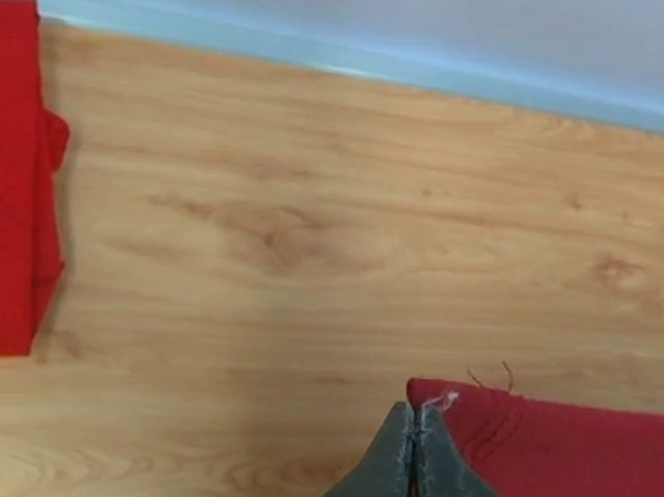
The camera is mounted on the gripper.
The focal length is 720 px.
Along the camera's viewing axis, the spot at pixel 194,486 is 48.4 cm out.
Along the camera's viewing axis, the spot at pixel 607,45 is 62.8 cm out.
Along the camera's viewing axis, the spot at pixel 171,470 is 48.4 cm out.
Along the camera's viewing axis, the spot at pixel 142,369 is 50.3 cm out.
Along the camera's viewing axis, the spot at pixel 194,326 is 52.2 cm out.
Along the camera's viewing axis, the spot at pixel 344,293 is 56.1 cm out.
